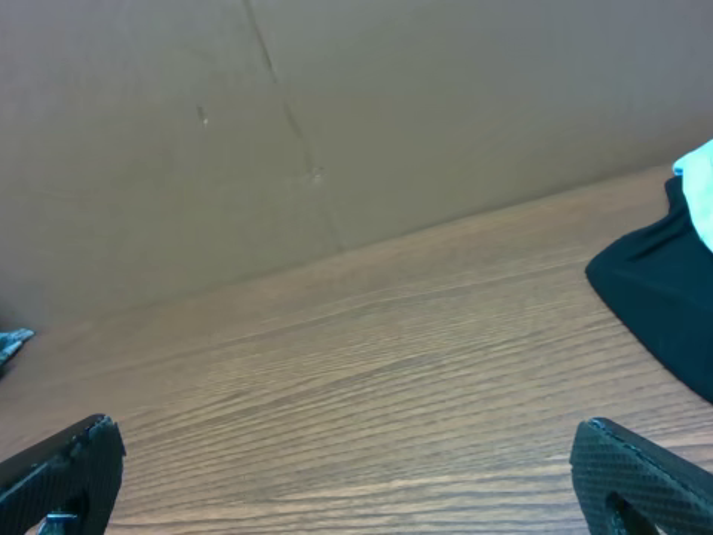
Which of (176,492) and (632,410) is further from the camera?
(176,492)

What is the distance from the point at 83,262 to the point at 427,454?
588 mm

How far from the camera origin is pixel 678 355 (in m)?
0.31

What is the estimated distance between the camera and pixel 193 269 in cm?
68.1

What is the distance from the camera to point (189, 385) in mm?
487

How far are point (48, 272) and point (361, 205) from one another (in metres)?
0.48

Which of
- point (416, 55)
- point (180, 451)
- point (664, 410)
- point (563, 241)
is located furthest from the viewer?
point (416, 55)

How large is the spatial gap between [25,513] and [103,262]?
0.69 metres

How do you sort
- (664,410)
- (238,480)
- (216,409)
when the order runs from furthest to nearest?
1. (216,409)
2. (238,480)
3. (664,410)

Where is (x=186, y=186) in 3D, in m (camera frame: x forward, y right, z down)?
(0.612, -0.218, -0.104)

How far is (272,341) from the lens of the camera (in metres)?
0.51

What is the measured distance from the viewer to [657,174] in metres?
0.55

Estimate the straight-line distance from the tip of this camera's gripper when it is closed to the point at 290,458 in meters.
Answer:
0.28

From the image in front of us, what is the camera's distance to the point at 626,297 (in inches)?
14.64

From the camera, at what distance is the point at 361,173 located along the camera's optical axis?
0.59m

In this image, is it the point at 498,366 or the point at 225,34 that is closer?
the point at 498,366

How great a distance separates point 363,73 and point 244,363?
1.108 ft

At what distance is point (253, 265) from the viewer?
0.67 m

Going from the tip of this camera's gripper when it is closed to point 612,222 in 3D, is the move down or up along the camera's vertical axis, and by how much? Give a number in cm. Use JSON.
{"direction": "up", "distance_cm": 8.0}

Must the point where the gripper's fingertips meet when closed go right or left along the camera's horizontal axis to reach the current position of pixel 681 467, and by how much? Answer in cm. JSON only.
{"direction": "right", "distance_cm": 4.9}

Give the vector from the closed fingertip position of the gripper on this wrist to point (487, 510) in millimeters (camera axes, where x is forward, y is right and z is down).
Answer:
(174, 75, 101)

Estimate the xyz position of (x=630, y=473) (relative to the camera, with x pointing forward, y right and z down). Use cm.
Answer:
(7.8, 4.4, 3.3)

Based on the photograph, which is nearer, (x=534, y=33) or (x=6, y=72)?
(x=534, y=33)

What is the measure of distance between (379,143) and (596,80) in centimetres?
24.7

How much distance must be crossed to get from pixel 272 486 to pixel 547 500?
179 millimetres

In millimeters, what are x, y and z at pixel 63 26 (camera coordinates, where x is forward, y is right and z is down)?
(514, -321, -264)

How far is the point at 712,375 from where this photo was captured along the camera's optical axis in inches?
11.40
